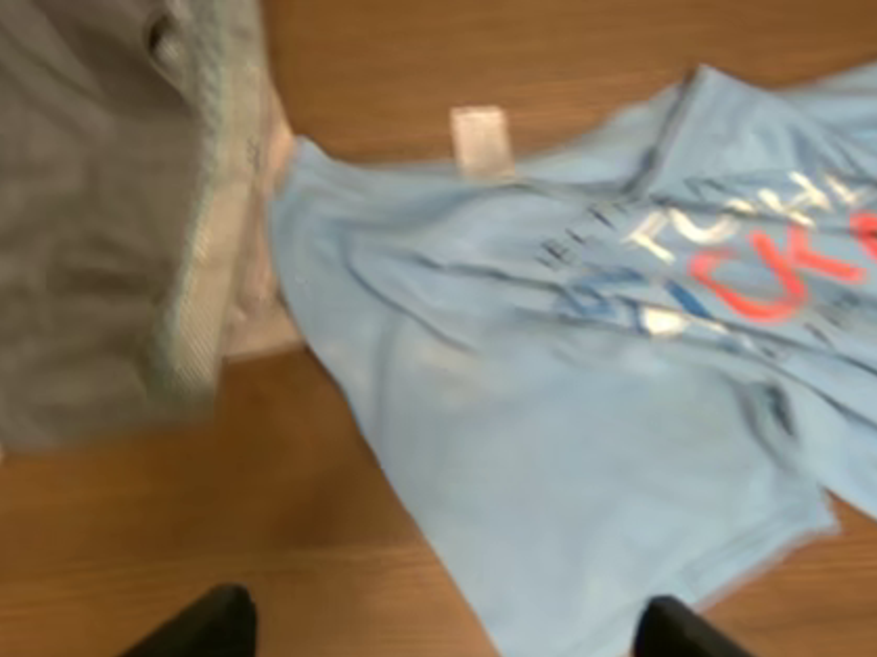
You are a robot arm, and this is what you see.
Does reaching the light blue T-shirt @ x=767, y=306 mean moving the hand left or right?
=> right
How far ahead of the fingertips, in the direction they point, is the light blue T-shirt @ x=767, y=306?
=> 28 centimeters
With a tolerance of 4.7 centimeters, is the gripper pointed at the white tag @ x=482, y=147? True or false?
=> true
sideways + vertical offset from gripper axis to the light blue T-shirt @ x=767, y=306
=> 18 centimeters right, 6 centimeters down
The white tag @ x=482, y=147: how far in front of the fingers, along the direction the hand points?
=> 31 centimeters
